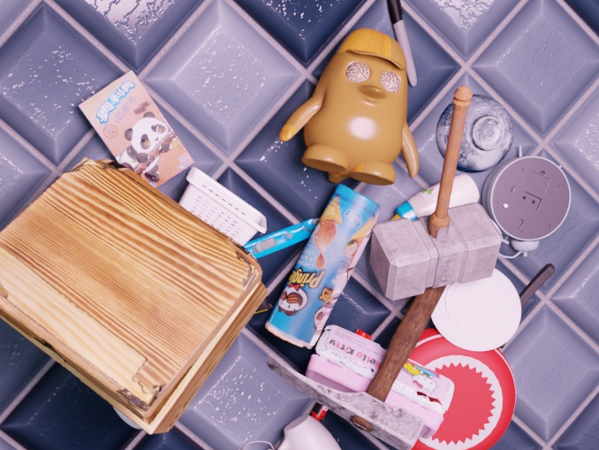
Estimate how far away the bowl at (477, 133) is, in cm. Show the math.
Opposite edges: (474, 94), (474, 172)
Actual size across the line of sight ≈ 11.2 cm
Size in the image = 172 - 94 = 78 px
Focal length ≈ 810 px
Depth = focal length × actual size / size in the image = 810 × 11.2 / 78 = 116.3 cm
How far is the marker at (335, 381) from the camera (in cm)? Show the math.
Opposite edges: (309, 360), (367, 387)
Actual size across the line of sight ≈ 9.4 cm
Size in the image = √((367 - 309)² + (387 - 360)²) = 64 px
Depth = focal length × actual size / size in the image = 810 × 9.4 / 64 = 119.0 cm
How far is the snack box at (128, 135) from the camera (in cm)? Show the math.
Opposite edges: (105, 86), (168, 180)
Actual size across the line of sight ≈ 15.4 cm
Size in the image = √((168 - 105)² + (180 - 86)²) = 113 px
Depth = focal length × actual size / size in the image = 810 × 15.4 / 113 = 110.4 cm
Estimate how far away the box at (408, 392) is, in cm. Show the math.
Opposite edges: (315, 344), (445, 412)
Actual size across the line of sight ≈ 20.7 cm
Size in the image = √((445 - 315)² + (412 - 344)²) = 147 px
Depth = focal length × actual size / size in the image = 810 × 20.7 / 147 = 114.1 cm
